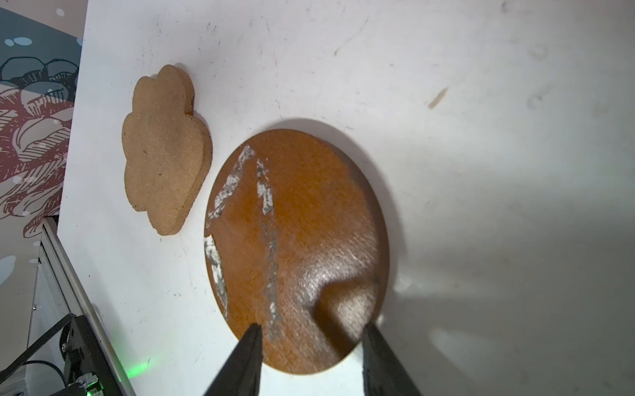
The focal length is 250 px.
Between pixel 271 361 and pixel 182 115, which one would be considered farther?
pixel 182 115

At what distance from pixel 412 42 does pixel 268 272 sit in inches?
4.40

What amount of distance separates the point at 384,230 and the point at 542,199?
4.9 cm

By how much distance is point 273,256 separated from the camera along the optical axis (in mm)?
120

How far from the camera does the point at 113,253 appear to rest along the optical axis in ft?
0.829

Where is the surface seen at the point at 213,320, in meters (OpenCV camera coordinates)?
(-0.069, 0.076, 0.165)

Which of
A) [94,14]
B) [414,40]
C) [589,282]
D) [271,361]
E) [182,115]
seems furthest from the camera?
[94,14]

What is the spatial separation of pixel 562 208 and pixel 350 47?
0.311 feet

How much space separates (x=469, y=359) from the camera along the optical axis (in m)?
0.087

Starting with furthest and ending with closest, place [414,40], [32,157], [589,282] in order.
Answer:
[32,157], [414,40], [589,282]

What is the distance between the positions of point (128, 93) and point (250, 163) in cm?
20.0

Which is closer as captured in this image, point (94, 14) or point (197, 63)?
point (197, 63)

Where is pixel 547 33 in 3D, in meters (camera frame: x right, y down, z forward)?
(0.071, -0.048, 0.077)

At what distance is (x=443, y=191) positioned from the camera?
92 mm

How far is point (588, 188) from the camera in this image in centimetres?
7.3

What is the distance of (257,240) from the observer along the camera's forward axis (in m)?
0.125

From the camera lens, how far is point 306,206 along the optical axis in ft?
0.366

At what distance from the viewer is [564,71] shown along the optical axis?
7.6cm

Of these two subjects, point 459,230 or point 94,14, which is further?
point 94,14

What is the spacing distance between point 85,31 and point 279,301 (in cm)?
40.8

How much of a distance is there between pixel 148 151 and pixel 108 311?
0.589 ft

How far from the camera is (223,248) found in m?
0.138

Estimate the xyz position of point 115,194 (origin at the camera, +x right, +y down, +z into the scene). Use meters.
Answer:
(-0.208, -0.003, 0.251)
